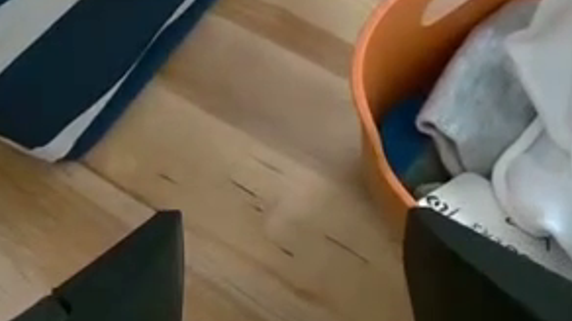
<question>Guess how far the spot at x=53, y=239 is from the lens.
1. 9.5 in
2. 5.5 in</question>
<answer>1. 9.5 in</answer>
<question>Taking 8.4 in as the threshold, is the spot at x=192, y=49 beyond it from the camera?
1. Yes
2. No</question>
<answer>1. Yes</answer>
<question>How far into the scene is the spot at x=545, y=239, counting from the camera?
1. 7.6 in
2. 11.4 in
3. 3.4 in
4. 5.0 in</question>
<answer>1. 7.6 in</answer>
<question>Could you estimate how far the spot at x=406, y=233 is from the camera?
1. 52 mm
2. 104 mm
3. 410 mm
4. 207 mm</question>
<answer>2. 104 mm</answer>
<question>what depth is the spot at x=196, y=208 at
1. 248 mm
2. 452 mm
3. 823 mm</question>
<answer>1. 248 mm</answer>
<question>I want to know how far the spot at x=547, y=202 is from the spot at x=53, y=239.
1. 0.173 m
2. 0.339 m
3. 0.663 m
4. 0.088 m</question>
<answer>1. 0.173 m</answer>
